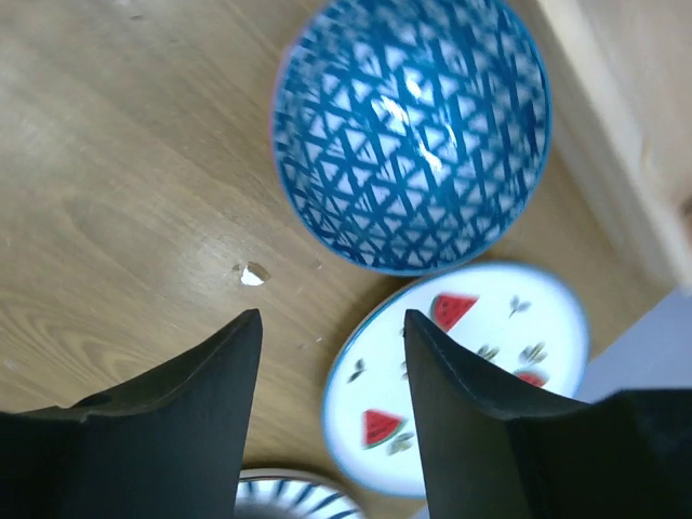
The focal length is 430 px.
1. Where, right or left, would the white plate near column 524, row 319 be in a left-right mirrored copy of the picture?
left
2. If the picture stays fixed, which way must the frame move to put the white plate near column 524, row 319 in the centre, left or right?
right
